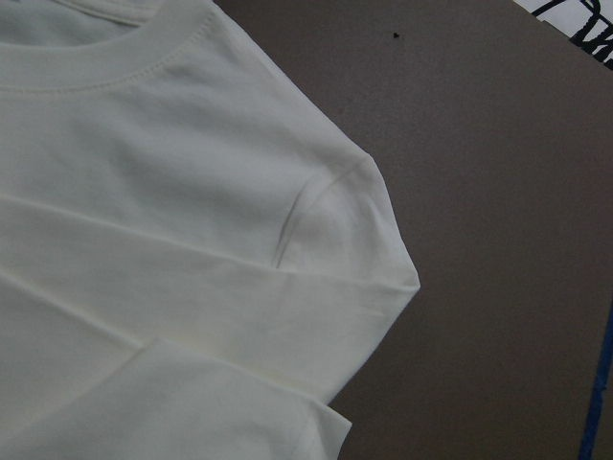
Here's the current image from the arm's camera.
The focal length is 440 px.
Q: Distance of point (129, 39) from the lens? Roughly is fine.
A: It's about 9in away.
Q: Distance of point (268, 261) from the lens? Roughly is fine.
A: It's about 9in away.
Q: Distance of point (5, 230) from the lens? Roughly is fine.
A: It's about 8in away.
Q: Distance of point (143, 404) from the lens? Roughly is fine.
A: It's about 8in away.
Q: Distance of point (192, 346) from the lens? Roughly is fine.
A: It's about 8in away.
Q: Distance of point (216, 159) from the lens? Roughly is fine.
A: It's about 9in away.
